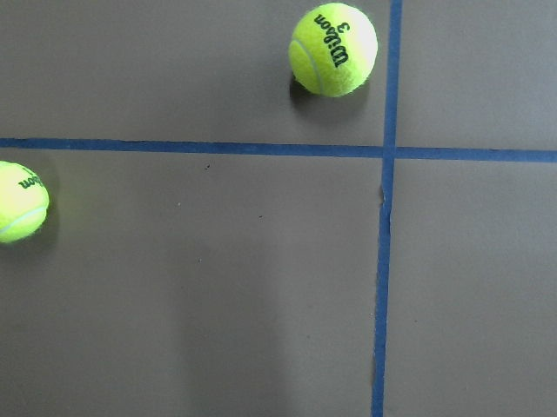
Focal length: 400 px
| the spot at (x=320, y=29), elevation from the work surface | 6 cm. |
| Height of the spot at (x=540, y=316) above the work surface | 0 cm. |
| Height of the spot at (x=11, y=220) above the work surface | 5 cm. |
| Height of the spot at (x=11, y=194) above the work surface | 5 cm. |
